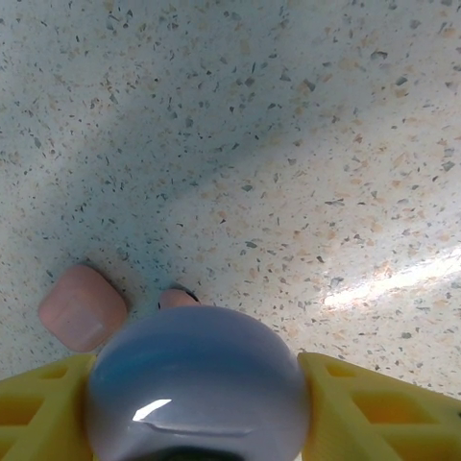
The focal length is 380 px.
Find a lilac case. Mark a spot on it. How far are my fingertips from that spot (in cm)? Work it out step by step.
Where the fingertips would meet: pixel (196, 374), depth ≈ 9.3 cm
Lilac case: pixel (198, 380), depth ≈ 7.0 cm
Forward = object depth - fingertip depth = 7.0 - 9.3 = -2.3 cm
Right of the fingertips ≈ 0.0 cm
Down from the fingertips ≈ -0.7 cm
Distance = √(forward² + right² + down²) = √((-2.3)² + 0.0² + (-0.7)²) = 2.4 cm
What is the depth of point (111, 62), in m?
0.153
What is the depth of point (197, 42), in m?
0.135
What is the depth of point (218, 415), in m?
0.071
